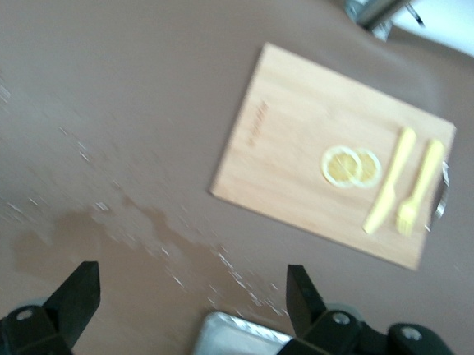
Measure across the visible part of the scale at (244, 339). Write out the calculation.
Physical size ≈ 11.6 cm
Opposite edges: (199, 333), (283, 333)
Size in pixels = 283 - 199 = 84 px
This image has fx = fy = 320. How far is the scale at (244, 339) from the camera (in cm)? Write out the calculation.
Depth = focal length × physical size / size in pixels = 320 × 11.6 / 84 = 44.2 cm
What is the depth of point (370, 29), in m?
0.506
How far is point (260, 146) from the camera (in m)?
0.465
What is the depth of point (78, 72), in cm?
45.3
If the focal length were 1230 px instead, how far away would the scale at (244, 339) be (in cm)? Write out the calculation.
Depth = focal length × physical size / size in pixels = 1230 × 11.6 / 84 = 169.9 cm
